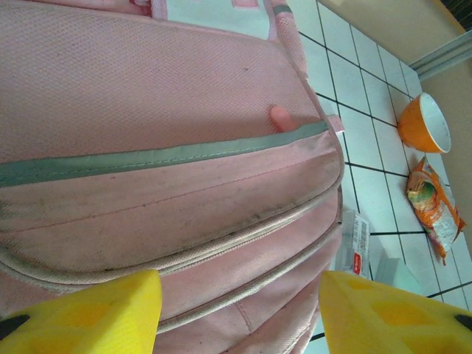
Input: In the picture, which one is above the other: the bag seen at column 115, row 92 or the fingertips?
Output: the bag seen at column 115, row 92
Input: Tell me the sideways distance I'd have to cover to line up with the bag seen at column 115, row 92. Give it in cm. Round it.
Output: left by 7
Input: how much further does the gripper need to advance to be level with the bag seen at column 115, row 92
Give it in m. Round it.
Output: 0.10
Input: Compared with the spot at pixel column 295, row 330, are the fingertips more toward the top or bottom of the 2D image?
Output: top
